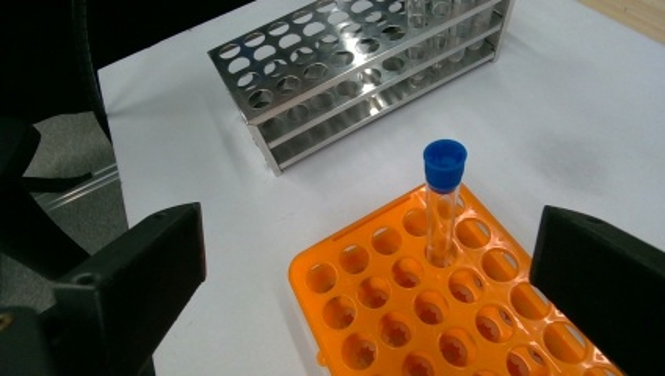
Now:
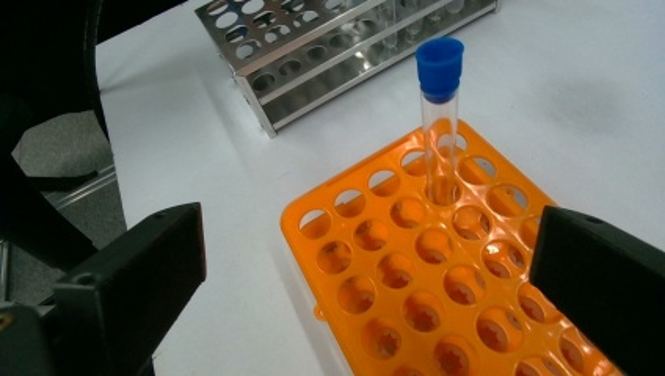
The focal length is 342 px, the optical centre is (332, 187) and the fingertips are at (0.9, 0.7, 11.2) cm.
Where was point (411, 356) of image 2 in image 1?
out of view
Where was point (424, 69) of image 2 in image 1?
[431, 171]
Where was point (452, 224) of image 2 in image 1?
[449, 287]
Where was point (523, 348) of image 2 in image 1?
out of view
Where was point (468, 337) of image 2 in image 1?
out of view
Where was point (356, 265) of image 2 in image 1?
[359, 322]
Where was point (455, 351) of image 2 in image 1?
out of view
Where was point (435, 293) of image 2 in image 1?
[431, 355]
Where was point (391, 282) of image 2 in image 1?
[391, 340]
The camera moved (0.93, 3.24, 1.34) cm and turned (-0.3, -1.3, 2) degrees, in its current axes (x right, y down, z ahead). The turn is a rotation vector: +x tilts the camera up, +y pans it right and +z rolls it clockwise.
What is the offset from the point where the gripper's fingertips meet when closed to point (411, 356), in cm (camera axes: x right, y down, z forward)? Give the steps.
Match in image 1: out of view, so can't triangulate
Depth by eye ≈ 14.5 cm
Right of the camera = (x - centre x) · depth / focal length = (411 - 332) · 14.5 / 342 = 3.3 cm
Down from the camera = (y - centre y) · depth / focal length = (356 - 187) · 14.5 / 342 = 7.2 cm
Offset = (right, down, depth) - fingertips = (3.3, 7.2, 14.5) - (0.9, 0.7, 11.2) = (2.4, 6.5, 3.3) cm
Between the fingers? no
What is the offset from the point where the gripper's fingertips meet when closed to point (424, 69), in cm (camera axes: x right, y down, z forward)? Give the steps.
Match in image 1: (431, 171)
Lens distortion: small
Without the rotation = (431, 171) rotated by (0.3, 1.3, -2) degrees = (439, 165)
Parallax in y = 165 - 69 = 96 px
Pixels from centre = 165 - 187 = -22 px
Depth = (focal length · move down - pixels from centre · move ahead) / parallax = (342 · 3.24 - (-22) · 1.34) / 96 = (1108.08 - (-29.48)) / 96 = 1137.56 / 96 = 11.8 cm
Right of the camera = (x - centre x) · depth / focal length = (424 - 332) · 11.8 / 342 = 3.2 cm
Down from the camera = (y - centre y) · depth / focal length = (69 - 187) · 11.8 / 342 = -4.1 cm
Offset = (right, down, depth) - fingertips = (3.2, -4.1, 11.8) - (0.9, 0.7, 11.2) = (2.3, -4.8, 0.6) cm
Between the fingers? no
